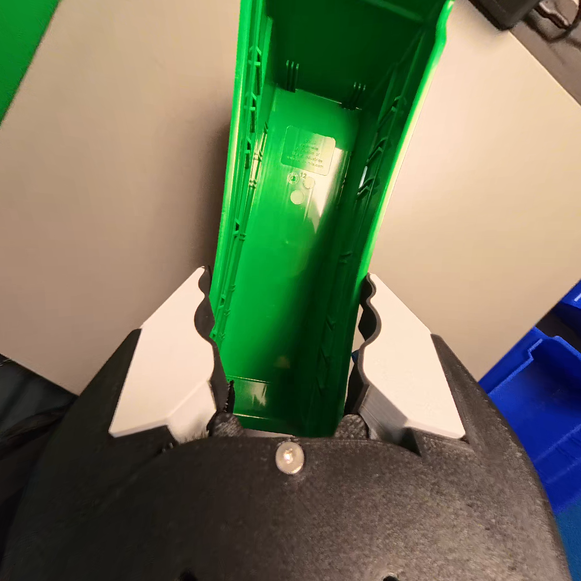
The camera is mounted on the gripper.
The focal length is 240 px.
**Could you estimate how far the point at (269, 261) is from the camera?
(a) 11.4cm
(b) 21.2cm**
(b) 21.2cm

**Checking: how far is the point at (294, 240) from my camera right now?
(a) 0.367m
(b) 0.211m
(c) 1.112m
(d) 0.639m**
(b) 0.211m

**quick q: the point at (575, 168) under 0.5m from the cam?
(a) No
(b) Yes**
(b) Yes

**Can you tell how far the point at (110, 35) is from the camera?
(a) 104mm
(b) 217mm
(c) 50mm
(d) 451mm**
(b) 217mm

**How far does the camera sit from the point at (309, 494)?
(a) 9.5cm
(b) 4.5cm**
(b) 4.5cm

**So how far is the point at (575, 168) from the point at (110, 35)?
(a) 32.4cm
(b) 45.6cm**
(b) 45.6cm

